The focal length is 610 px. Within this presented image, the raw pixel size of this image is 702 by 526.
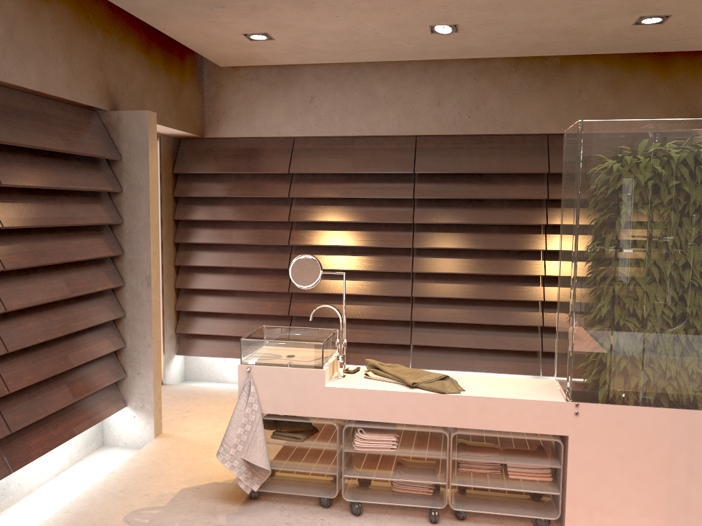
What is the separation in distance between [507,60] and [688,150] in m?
2.28

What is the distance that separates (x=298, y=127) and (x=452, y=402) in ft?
9.27

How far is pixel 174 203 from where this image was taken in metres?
5.01

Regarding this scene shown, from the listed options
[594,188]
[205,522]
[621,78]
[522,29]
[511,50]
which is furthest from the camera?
[621,78]

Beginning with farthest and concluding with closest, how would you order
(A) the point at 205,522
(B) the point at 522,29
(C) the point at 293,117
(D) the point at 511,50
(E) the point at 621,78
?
(C) the point at 293,117
(E) the point at 621,78
(D) the point at 511,50
(B) the point at 522,29
(A) the point at 205,522

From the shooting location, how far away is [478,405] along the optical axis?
2705 mm

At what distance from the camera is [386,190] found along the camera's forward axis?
4.67 metres

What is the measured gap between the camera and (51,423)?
3159mm

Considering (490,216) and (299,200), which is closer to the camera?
(490,216)

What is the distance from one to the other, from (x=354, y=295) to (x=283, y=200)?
954mm

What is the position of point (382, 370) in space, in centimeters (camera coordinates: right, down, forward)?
(15, 53, 298)

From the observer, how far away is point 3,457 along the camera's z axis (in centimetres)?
282

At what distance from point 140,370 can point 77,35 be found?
196 cm

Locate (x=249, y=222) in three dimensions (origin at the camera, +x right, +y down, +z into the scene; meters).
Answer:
(-0.83, -0.33, 4.97)

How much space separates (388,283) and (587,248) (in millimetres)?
2313

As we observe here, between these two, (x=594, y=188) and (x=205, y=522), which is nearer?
(x=594, y=188)

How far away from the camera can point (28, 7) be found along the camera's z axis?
2939 mm

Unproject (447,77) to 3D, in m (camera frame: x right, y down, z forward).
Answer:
(0.72, -1.40, 4.57)

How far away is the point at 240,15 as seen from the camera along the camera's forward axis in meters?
3.38

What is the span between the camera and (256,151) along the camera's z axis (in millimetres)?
4914

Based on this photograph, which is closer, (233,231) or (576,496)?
(576,496)

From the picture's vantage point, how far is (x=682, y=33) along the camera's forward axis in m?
3.64

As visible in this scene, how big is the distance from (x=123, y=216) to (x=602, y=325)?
8.96ft
